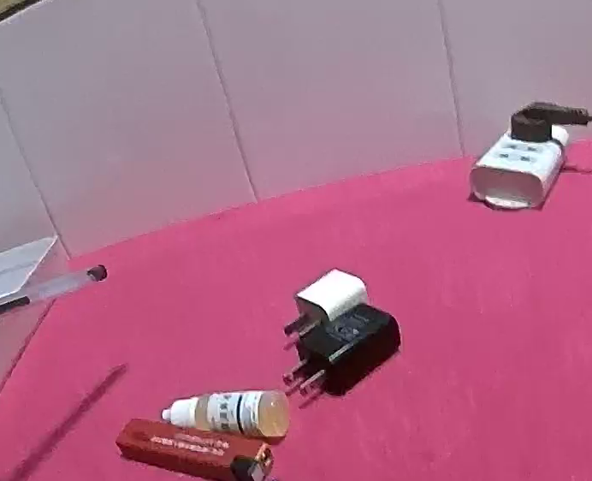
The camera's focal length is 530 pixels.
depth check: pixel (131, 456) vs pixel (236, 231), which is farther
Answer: pixel (236, 231)
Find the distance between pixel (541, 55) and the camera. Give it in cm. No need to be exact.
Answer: 44
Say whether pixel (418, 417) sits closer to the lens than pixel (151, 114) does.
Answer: Yes
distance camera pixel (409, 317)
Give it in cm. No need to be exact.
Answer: 28
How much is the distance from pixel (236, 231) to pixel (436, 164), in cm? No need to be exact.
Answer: 19
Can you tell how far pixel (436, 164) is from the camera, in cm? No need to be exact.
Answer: 47
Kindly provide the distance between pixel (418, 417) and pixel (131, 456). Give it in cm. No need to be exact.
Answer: 14
